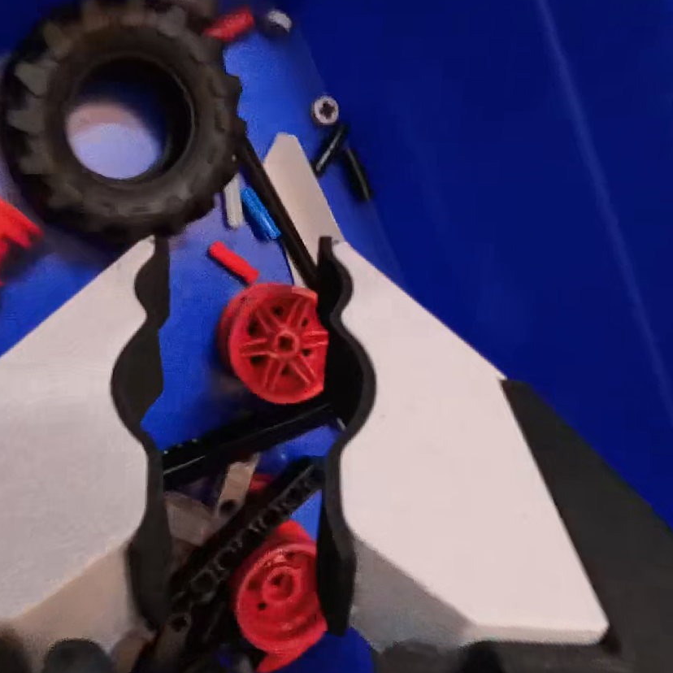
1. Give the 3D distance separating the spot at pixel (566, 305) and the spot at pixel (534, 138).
0.040 m
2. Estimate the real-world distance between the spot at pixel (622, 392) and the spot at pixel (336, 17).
0.113 m
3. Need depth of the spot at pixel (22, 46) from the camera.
0.125 m
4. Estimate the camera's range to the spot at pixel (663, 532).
0.079 m
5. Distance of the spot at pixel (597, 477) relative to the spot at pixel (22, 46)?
0.129 m
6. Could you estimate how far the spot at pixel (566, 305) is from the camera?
0.157 m
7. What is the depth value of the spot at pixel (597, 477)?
0.084 m
